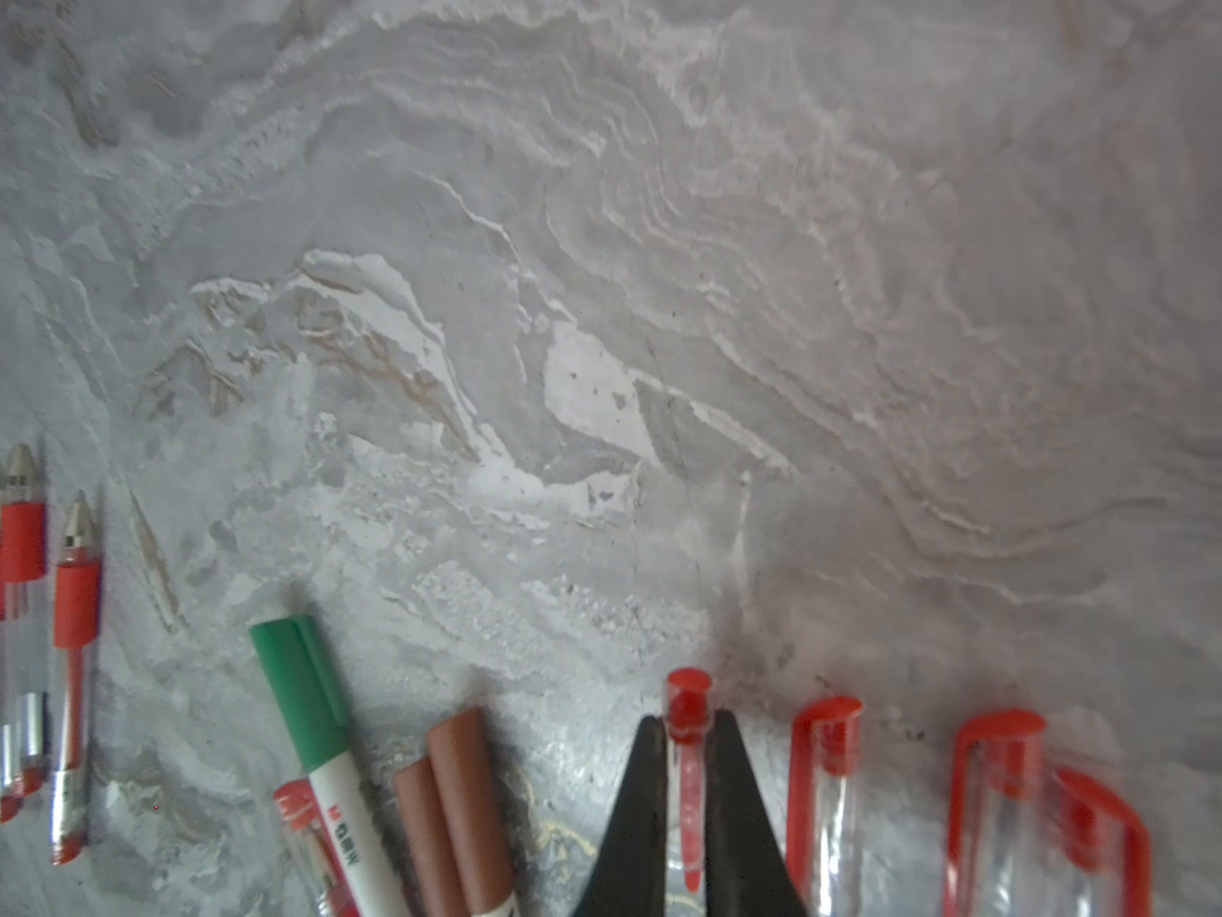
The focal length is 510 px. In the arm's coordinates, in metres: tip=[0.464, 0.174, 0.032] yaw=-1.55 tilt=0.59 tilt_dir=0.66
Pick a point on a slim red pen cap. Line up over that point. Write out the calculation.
Slim red pen cap: at (687, 700)
Spot straight below the gripper: (703, 703)
Gap right in the picture ≈ 0.004 m
Gap up in the picture ≈ 0.010 m
Picture right, in the arm's axes = (cos(yaw), sin(yaw)) = (cos(-1.55), sin(-1.55)) = (0.021, -1.000)
Picture up, in the arm's axes = (-sin(yaw), cos(yaw)) = (1.000, 0.021)
Move = gap right × picture right + gap up × picture up = 0.004 × (0.021, -1.000) + 0.010 × (1.000, 0.021) = (0.010, -0.004) m
Target = tip + move = (0.464, 0.174) + (0.010, -0.004) = (0.474, 0.170) m
Distance to move = √(0.010² + (-0.004)²) = 0.011 m
Lined up before moving (within 0.02 m)? 0.011 < 0.02, so yes
